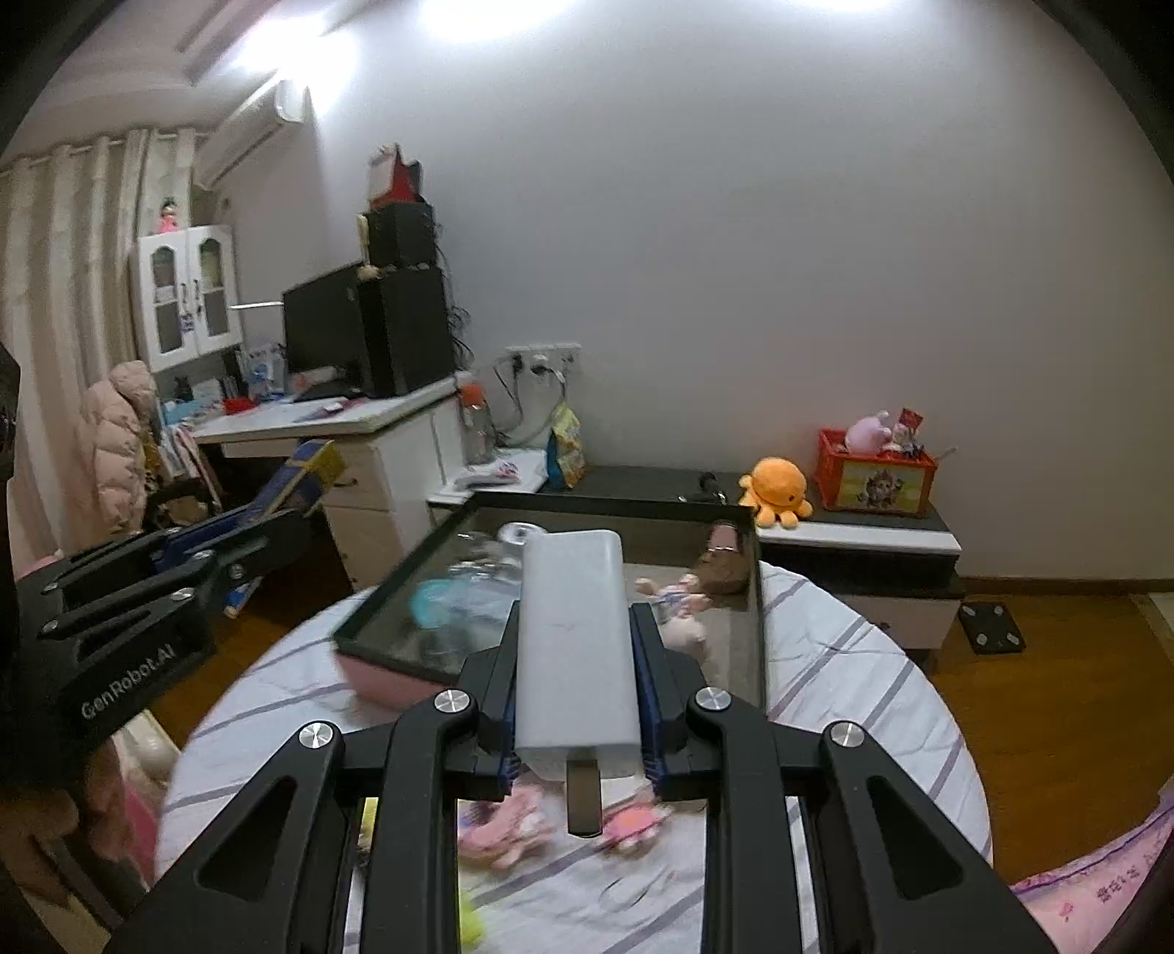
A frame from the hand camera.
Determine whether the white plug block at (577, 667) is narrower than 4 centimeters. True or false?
True
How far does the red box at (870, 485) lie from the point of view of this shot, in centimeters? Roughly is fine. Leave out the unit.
101
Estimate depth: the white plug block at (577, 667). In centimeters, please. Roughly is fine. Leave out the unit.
8
